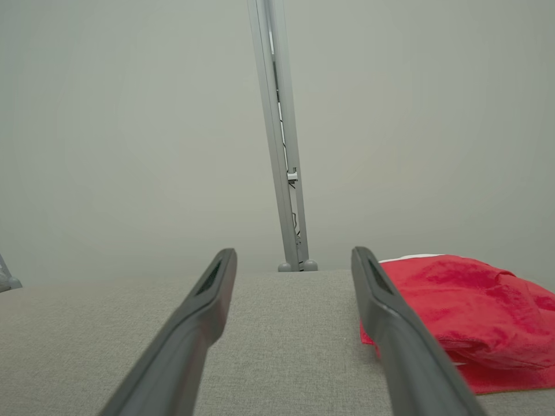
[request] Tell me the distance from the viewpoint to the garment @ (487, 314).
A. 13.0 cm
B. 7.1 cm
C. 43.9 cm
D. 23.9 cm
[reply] D.
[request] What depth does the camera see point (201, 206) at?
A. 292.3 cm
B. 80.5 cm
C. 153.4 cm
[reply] B.
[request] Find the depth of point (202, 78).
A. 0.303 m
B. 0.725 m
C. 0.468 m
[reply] B.
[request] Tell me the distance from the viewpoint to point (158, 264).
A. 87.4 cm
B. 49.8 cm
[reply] A.
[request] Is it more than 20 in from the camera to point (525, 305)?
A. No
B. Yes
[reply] A.
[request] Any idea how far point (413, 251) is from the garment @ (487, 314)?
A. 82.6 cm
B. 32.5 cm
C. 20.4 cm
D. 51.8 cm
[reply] D.
